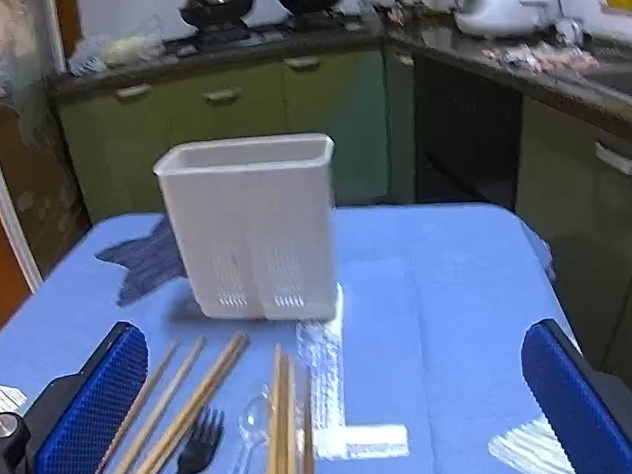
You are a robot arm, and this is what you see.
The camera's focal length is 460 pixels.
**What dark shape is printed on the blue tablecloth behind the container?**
Star

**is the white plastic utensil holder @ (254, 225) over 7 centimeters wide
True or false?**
true

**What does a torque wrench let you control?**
How tightly a bolt is turned

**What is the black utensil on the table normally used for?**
It is a fork, used for picking up and eating food.

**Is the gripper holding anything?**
No, the gripper is open and isn't holding anything.

